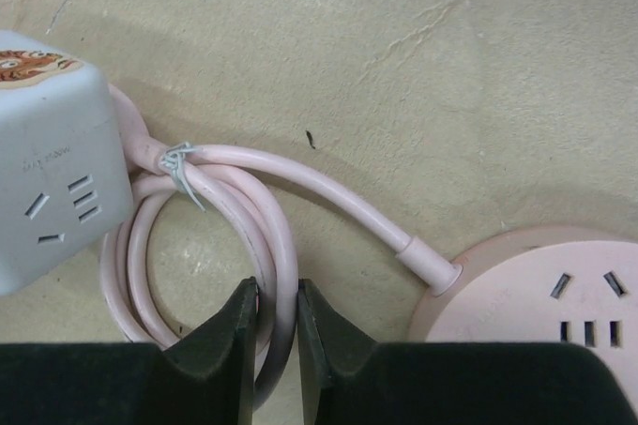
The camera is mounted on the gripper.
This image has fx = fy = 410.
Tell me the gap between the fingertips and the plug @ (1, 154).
0.093 m.
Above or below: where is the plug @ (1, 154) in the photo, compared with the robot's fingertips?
Above.
